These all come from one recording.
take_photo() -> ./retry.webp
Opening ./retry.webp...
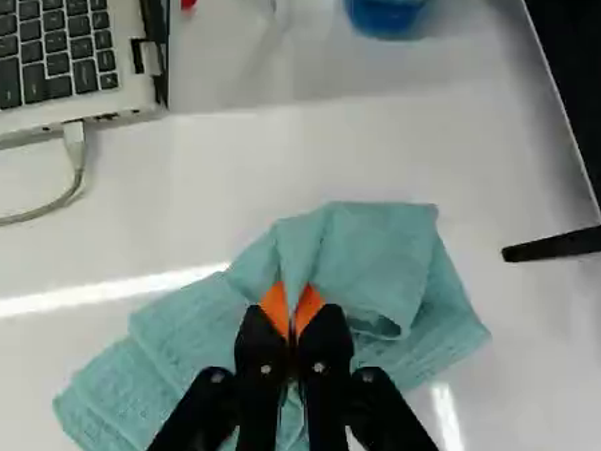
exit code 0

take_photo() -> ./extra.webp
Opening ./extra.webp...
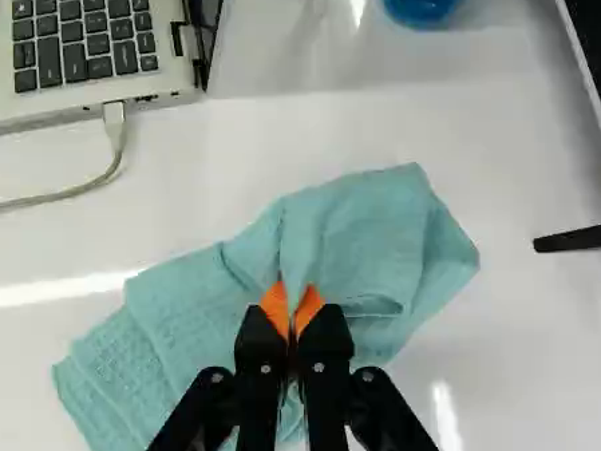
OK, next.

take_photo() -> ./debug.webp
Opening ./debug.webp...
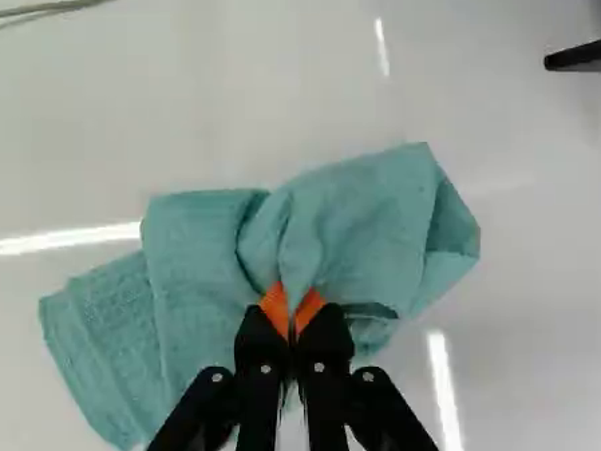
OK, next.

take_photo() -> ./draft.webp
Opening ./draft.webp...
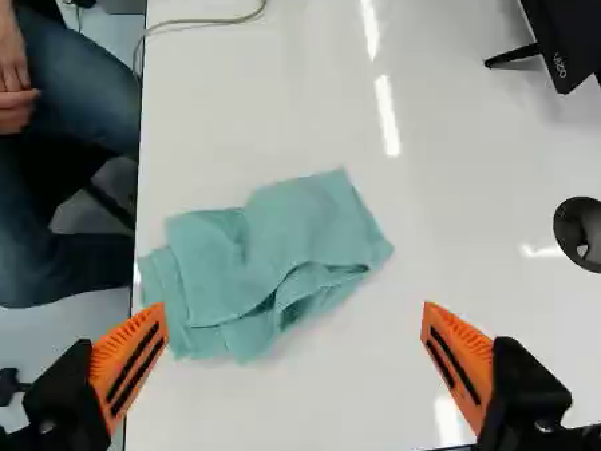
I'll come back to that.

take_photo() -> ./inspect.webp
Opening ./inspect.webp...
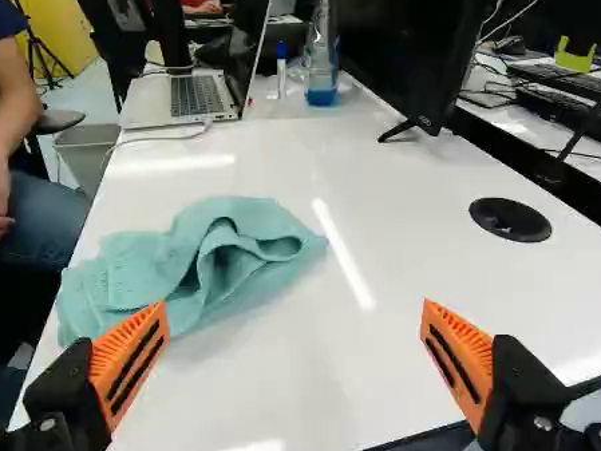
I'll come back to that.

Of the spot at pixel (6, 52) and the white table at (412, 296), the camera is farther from the spot at pixel (6, 52).
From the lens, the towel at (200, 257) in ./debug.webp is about 7.3 inches away.
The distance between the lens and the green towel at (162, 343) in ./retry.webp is 7.2 inches.
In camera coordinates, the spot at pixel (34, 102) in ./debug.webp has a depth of 8.6 inches.
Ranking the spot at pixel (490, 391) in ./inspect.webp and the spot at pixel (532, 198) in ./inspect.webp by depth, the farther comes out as the spot at pixel (532, 198) in ./inspect.webp.
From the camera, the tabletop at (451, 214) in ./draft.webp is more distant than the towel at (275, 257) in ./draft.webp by 2.7 inches.
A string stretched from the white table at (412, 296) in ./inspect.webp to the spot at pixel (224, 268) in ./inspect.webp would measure 6.8 inches.
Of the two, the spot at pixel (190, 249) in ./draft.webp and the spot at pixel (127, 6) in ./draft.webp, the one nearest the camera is the spot at pixel (190, 249) in ./draft.webp.
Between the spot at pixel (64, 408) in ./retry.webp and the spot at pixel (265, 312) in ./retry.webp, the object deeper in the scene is the spot at pixel (64, 408) in ./retry.webp.
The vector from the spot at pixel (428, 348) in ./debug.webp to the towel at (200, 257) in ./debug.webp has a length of 6.5 inches.
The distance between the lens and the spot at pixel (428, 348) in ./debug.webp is 8.6 inches.
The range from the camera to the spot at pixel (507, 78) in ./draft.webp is 17.2 inches.
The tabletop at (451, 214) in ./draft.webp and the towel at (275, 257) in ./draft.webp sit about 8.2 inches from each other.
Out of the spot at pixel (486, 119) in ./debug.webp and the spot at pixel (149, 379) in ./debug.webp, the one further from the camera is the spot at pixel (486, 119) in ./debug.webp.
